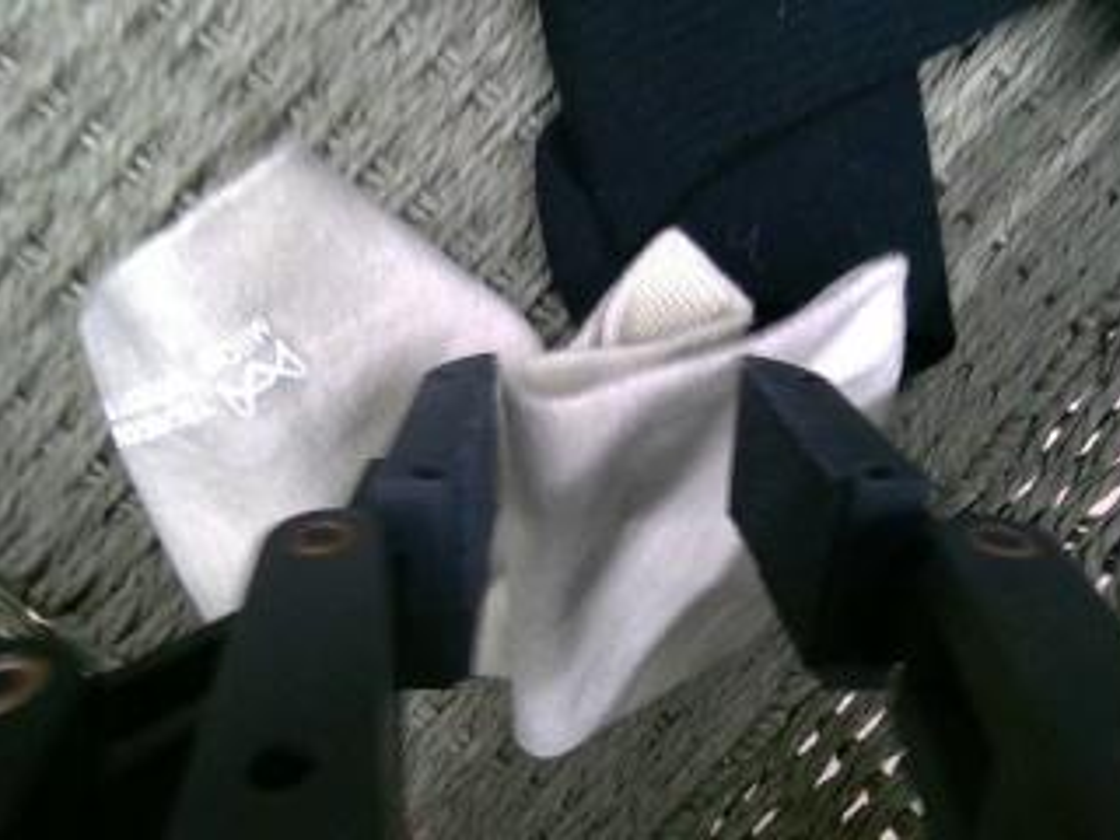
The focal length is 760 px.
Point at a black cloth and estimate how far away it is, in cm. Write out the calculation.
Pixel: (740, 131)
Endpoints: (536, 167), (928, 185)
Span in the image = sqrt((928 - 536)^2 + (185 - 167)^2) = 392 px
True span ≈ 7.5 cm
Distance = focal length * true span / span in the image = 760 * 7.5 / 392 = 14.5 cm
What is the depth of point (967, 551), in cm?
7.1
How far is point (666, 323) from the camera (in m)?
0.12
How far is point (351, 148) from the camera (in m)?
0.15
